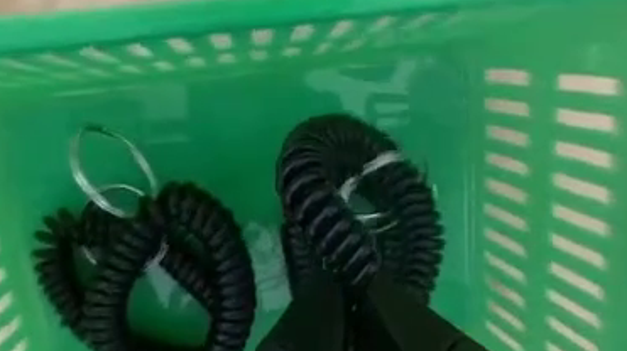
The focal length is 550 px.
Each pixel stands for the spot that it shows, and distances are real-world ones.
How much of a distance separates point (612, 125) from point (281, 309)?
9.2cm

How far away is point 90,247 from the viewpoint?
5.14 inches

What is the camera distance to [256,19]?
0.249ft

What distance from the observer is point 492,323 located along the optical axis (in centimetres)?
15.1

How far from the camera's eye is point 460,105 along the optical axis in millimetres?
142

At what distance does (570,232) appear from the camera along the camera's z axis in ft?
0.38

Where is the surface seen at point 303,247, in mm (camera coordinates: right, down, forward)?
(-2, 15, 113)

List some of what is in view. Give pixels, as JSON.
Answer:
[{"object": "black spring keychain", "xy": [357, 210]}]

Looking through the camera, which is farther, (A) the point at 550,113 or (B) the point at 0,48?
(A) the point at 550,113

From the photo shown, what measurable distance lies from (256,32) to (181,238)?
6.3cm

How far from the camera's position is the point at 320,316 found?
81 mm

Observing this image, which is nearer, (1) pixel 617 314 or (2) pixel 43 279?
(1) pixel 617 314

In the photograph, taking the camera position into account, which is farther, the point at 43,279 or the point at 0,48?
the point at 43,279

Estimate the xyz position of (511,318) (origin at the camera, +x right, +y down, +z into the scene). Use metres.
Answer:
(0.052, 0.038, 0.143)

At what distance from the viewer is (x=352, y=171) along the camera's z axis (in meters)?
0.12

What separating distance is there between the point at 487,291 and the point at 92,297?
103mm

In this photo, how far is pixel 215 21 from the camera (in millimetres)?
75

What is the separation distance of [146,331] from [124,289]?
22 mm
